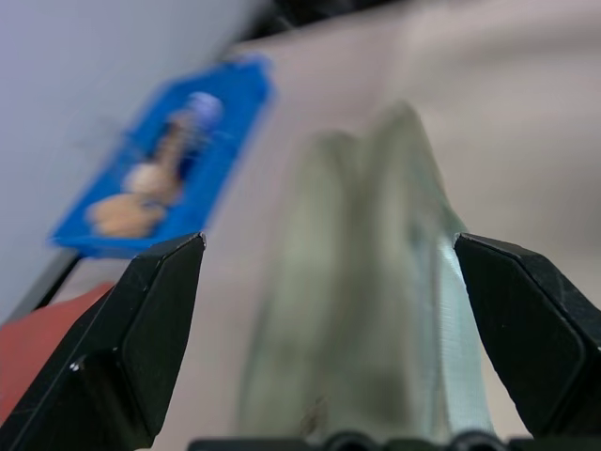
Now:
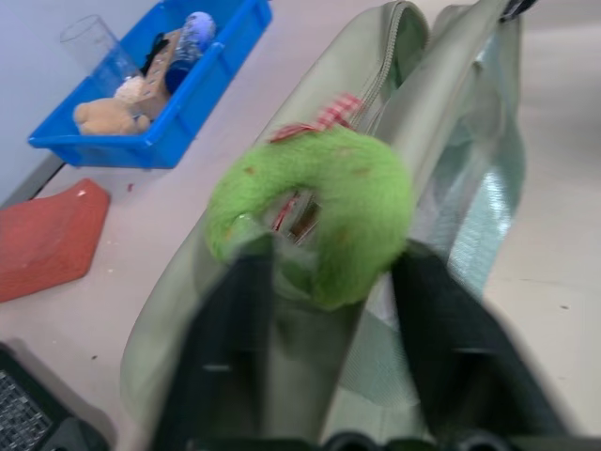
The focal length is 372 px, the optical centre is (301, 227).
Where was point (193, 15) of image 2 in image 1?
[197, 97]
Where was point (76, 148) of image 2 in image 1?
[93, 248]
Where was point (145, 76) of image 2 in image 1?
[151, 161]
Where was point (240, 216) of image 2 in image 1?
out of view
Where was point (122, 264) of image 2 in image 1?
hidden
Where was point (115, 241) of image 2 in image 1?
hidden
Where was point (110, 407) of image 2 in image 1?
out of view
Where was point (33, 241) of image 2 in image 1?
hidden
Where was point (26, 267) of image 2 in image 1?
hidden
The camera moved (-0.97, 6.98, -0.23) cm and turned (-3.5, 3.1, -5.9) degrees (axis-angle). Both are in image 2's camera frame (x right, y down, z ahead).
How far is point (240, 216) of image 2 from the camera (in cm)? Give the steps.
Match in image 1: out of view, so can't triangulate
Depth by eye: about 11.9 cm
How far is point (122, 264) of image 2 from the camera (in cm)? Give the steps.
Match in image 1: hidden, so can't triangulate
Depth by eye: about 37.6 cm
